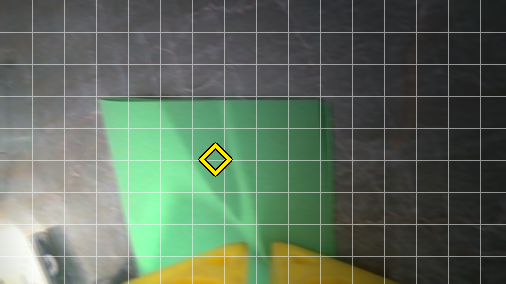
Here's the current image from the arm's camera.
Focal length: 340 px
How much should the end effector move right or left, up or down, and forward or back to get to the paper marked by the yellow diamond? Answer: 1 centimeter to the left, 2 centimeters up and 2 centimeters forward.
